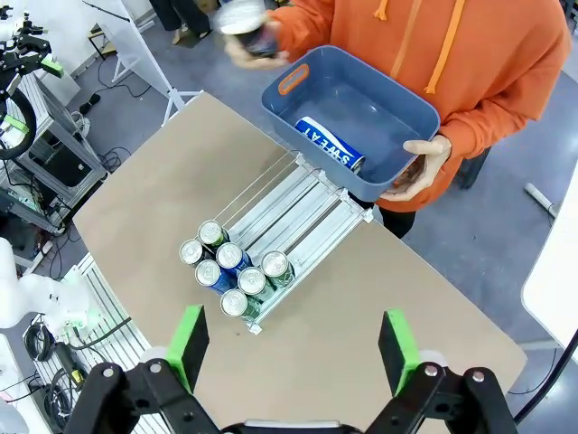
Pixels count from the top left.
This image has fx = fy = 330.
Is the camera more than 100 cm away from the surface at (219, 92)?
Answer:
Yes
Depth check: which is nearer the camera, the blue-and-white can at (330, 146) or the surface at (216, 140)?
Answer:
The blue-and-white can at (330, 146)
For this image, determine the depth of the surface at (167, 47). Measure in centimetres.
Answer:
243 cm
